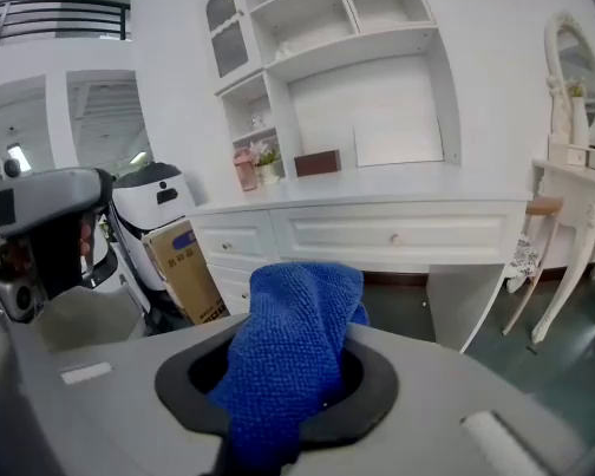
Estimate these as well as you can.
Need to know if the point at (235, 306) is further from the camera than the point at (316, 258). Yes.
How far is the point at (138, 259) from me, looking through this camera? 98.3 centimeters.
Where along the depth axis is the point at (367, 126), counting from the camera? 74.7 centimeters.
